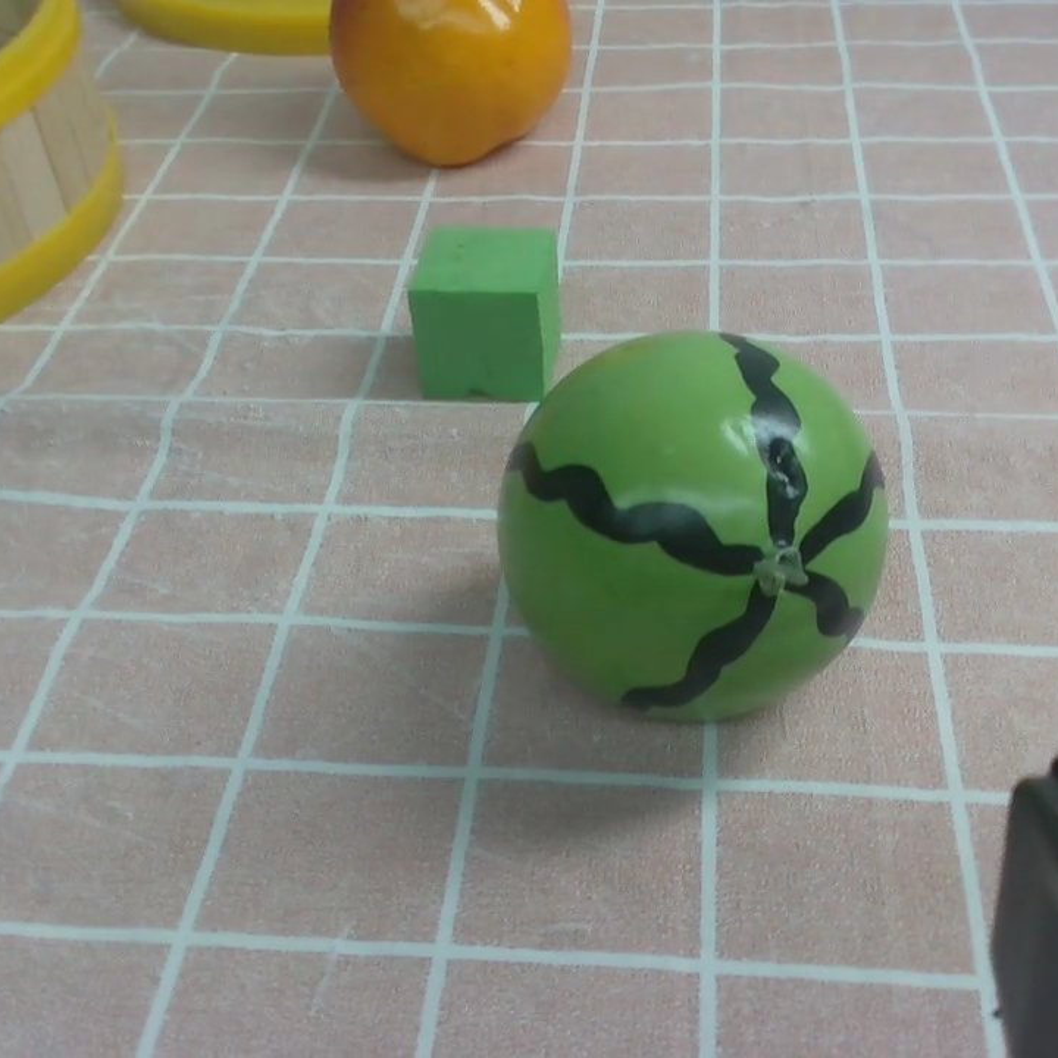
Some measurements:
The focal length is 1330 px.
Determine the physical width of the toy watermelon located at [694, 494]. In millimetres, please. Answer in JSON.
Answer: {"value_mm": 73}
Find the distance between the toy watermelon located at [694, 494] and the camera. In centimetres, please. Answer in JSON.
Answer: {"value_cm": 23.1}
